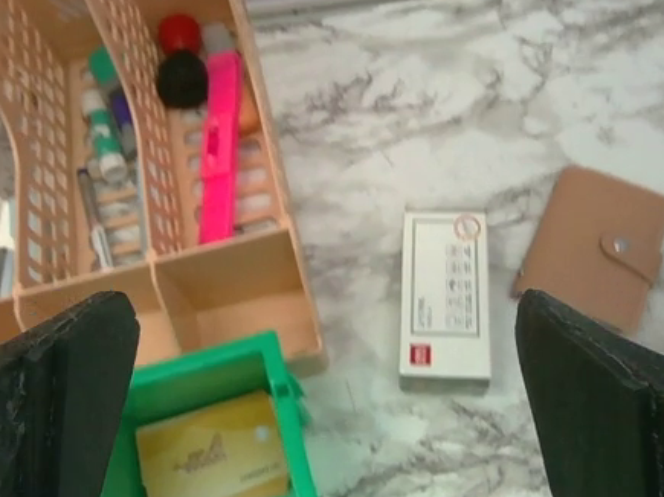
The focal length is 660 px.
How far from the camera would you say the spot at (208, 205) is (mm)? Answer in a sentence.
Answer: From the viewpoint of this photo, the spot at (208, 205) is 469 mm away.
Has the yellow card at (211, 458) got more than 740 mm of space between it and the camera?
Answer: No.
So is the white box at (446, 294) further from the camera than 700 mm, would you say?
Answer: No.
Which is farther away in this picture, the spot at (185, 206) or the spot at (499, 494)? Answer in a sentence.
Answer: Of the spot at (185, 206) and the spot at (499, 494), the one sitting further away is the spot at (185, 206).
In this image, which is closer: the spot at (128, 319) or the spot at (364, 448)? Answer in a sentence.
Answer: Comparing the spot at (128, 319) with the spot at (364, 448), the nearer to the camera is the spot at (128, 319).
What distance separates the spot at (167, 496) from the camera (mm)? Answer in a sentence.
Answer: Along the camera's viewing axis, the spot at (167, 496) is 400 mm out.
